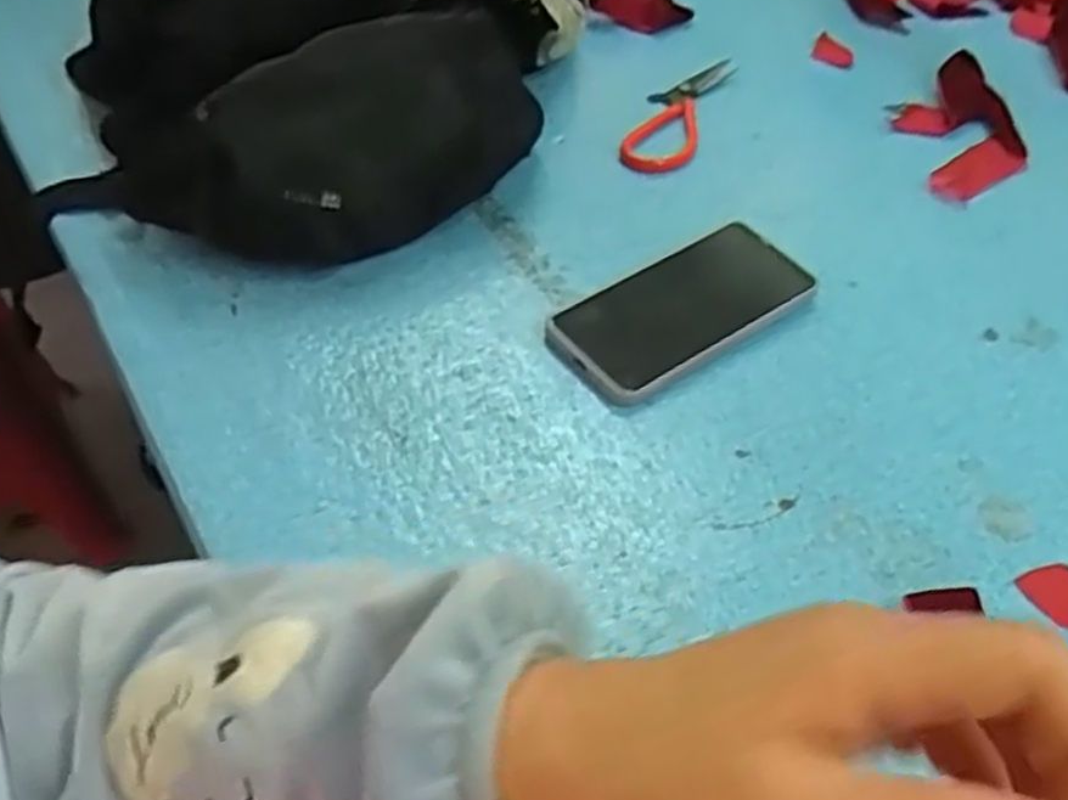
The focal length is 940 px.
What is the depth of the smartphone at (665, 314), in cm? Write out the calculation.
Edges: (575, 369), (782, 252)
Physical span parallel to the image plane ≈ 14.4 cm
Span in the image = sqrt((782 - 575)^2 + (369 - 252)^2) = 238 px
Depth = focal length * physical span / span in the image = 940 * 14.4 / 238 = 56.9 cm
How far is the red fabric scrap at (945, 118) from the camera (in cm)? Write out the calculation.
Edges: (945, 60), (1015, 175)
Physical span parallel to the image plane ≈ 10.3 cm
Span in the image = sqrt((1015 - 945)^2 + (175 - 60)^2) = 135 px
Depth = focal length * physical span / span in the image = 940 * 10.3 / 135 = 71.7 cm
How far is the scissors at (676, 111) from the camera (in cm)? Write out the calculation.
Edges: (723, 60), (650, 175)
Physical span parallel to the image plane ≈ 10.2 cm
Span in the image = sqrt((723 - 650)^2 + (175 - 60)^2) = 136 px
Depth = focal length * physical span / span in the image = 940 * 10.2 / 136 = 70.5 cm
